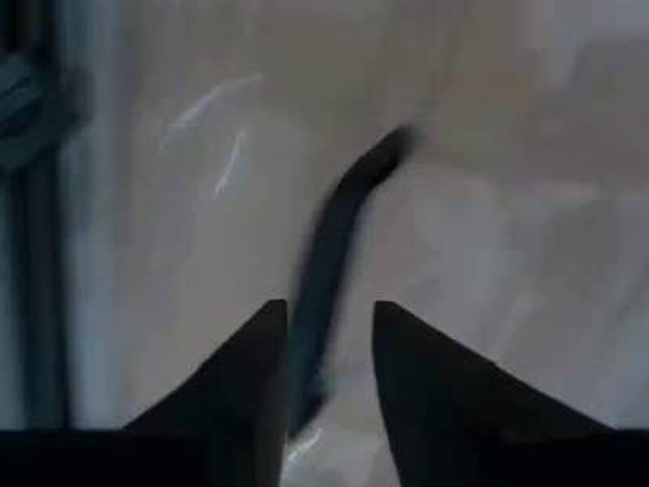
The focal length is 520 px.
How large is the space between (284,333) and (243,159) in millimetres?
74

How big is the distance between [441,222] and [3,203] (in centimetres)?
13.7

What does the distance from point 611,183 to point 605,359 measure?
2.24 inches

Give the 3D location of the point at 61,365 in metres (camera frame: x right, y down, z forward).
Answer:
(-0.105, 0.049, 0.198)

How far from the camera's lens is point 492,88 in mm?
129

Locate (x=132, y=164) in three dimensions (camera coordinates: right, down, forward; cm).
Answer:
(-5.9, -2.4, 15.2)

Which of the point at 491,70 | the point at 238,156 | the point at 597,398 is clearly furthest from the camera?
the point at 597,398

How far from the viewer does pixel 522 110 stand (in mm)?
130

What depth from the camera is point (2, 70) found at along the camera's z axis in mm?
133

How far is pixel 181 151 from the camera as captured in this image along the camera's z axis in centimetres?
14.9

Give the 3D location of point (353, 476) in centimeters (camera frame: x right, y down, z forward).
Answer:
(1.1, 9.1, 20.3)

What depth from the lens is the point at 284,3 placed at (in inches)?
4.99

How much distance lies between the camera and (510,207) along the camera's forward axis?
0.142 meters

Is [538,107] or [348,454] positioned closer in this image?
[538,107]

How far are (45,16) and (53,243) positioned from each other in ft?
0.243

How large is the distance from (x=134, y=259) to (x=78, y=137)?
44 mm

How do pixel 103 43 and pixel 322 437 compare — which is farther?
pixel 322 437

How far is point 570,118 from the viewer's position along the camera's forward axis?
0.425 feet

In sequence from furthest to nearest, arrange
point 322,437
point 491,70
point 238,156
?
point 322,437 → point 238,156 → point 491,70

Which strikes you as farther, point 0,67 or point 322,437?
point 322,437

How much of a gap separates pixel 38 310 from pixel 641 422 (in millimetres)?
210

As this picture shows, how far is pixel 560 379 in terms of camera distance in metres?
0.166

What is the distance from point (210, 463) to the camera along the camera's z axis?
0.122 ft
